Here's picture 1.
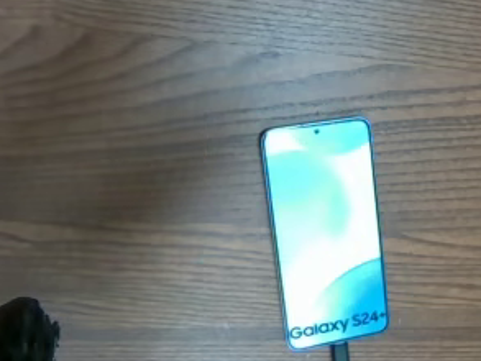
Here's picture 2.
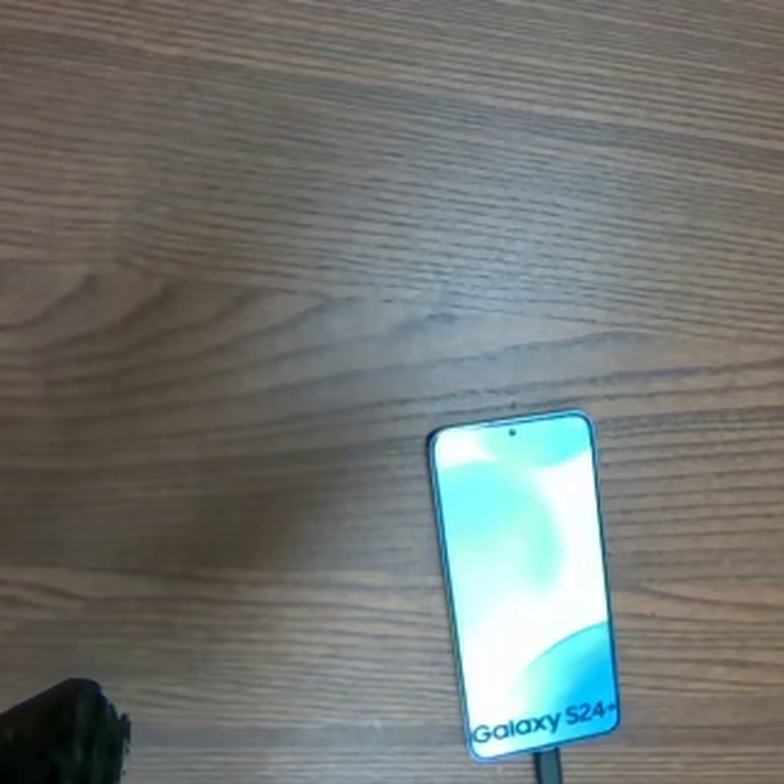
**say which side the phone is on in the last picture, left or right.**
Right

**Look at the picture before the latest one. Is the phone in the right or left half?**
Right

